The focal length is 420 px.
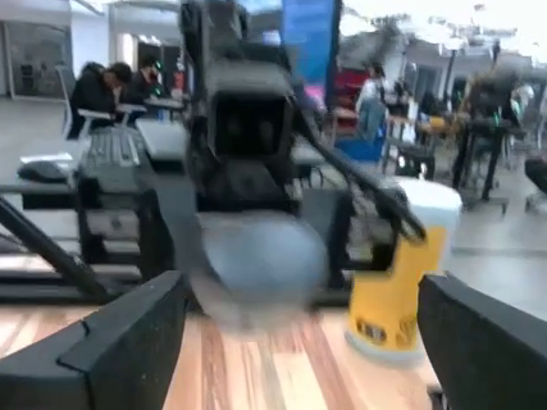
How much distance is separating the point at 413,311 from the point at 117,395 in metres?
0.489

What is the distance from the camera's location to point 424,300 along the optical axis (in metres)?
0.102

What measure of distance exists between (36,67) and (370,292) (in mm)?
5780

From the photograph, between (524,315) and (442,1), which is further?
(442,1)

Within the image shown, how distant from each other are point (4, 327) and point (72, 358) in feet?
1.835

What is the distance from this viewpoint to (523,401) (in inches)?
2.72

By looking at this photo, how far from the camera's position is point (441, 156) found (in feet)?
16.955

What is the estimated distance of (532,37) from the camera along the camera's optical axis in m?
4.956

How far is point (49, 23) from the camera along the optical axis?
4.948 meters

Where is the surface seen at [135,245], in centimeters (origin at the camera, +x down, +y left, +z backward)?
(2.3, 8.0, -23.9)

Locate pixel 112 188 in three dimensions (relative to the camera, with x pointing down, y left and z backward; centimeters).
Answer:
(-0.9, 9.0, -23.0)

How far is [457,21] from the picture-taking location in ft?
16.156

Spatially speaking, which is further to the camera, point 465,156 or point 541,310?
point 465,156

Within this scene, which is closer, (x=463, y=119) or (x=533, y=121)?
(x=463, y=119)

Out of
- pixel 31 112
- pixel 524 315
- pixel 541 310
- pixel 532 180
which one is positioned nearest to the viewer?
pixel 524 315

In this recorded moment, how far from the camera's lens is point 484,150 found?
487.7 centimetres

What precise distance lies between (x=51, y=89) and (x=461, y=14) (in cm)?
499.8

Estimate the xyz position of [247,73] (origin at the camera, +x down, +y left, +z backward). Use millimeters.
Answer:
(-79, 16, -252)

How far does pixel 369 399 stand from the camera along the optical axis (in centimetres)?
45.8

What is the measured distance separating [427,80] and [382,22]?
2.845 feet

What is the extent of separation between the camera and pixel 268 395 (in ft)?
1.468

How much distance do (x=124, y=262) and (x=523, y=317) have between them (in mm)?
214

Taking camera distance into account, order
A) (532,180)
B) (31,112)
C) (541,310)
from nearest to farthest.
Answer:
(541,310) → (532,180) → (31,112)
